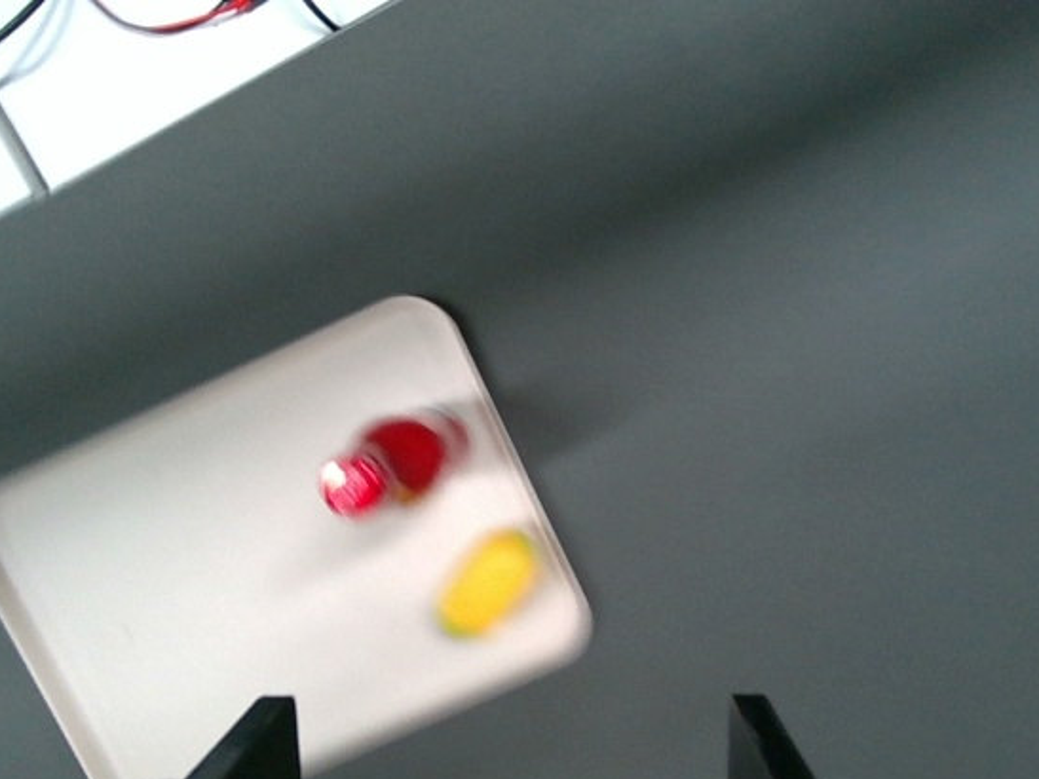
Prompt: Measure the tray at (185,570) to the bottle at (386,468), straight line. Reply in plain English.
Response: 192 mm or so.

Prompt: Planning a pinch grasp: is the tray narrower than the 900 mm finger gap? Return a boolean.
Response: True

